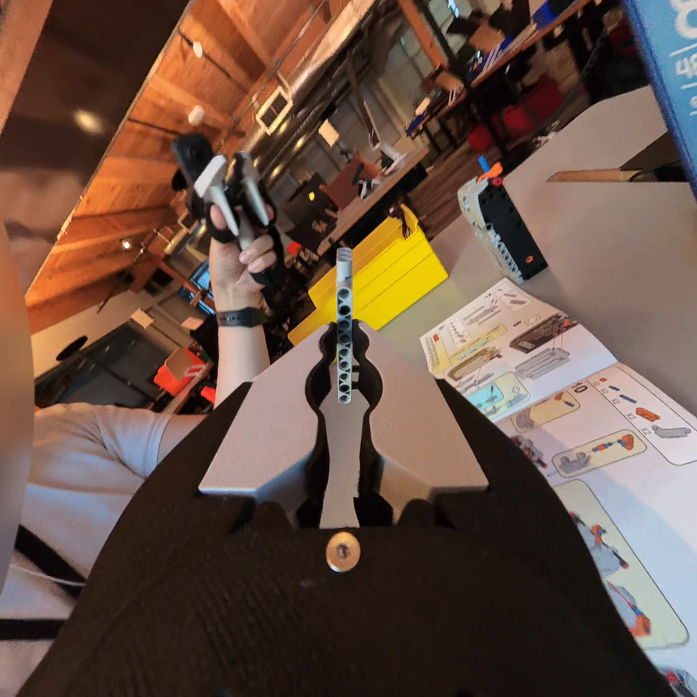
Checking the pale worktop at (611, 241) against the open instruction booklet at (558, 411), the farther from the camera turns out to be the pale worktop.
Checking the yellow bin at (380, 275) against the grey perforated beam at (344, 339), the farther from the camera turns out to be the yellow bin.
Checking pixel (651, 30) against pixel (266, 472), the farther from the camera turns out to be pixel (651, 30).
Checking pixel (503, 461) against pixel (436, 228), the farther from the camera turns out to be pixel (436, 228).
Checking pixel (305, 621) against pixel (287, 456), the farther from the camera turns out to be pixel (287, 456).
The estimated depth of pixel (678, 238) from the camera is 223 millimeters.
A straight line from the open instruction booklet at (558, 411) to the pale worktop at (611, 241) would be 188 millimeters long.
